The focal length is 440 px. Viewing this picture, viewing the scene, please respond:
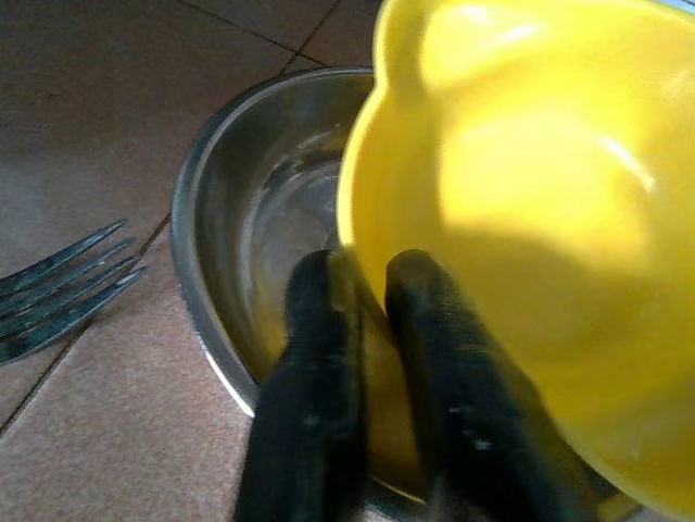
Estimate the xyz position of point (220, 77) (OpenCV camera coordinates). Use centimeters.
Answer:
(-5.7, -8.1, 18.8)

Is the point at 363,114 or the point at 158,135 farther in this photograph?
the point at 158,135

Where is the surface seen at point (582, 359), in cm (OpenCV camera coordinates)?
(7.0, 2.9, 13.2)

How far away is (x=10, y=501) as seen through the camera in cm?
9.7

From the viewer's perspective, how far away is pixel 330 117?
15.9 centimetres

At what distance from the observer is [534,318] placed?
13.6 cm

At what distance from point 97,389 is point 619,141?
17.4 centimetres

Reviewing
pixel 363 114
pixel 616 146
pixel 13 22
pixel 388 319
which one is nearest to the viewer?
pixel 388 319

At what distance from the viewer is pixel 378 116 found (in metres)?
0.121

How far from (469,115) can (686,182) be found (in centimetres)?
7.0

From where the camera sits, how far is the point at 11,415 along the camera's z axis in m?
0.105

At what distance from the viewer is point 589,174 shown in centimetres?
14.6

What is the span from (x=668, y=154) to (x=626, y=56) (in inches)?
1.34

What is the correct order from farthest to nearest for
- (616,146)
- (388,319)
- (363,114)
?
(616,146)
(363,114)
(388,319)

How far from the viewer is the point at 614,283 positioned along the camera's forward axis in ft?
0.458

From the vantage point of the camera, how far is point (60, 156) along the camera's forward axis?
0.145 metres

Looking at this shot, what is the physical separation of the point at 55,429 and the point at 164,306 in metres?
0.039

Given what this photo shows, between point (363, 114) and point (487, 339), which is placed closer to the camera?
point (487, 339)

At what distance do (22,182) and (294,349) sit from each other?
123 mm

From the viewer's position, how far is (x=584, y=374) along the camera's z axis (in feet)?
0.423

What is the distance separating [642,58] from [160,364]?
0.538ft

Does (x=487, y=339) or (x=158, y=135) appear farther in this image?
(x=158, y=135)

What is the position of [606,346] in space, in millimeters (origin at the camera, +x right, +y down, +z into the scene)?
(78, 25, 132)
